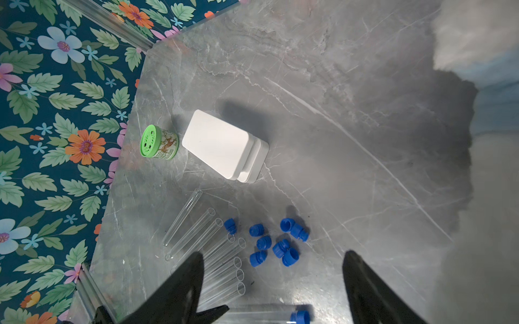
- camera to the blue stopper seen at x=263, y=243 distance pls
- roughly 241 mm
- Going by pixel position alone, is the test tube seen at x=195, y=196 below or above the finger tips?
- above
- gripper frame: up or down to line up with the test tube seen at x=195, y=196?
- down
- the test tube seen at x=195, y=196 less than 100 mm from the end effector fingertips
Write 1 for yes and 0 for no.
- 0
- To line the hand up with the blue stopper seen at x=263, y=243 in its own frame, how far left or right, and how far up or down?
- left: 6 mm and down: 115 mm
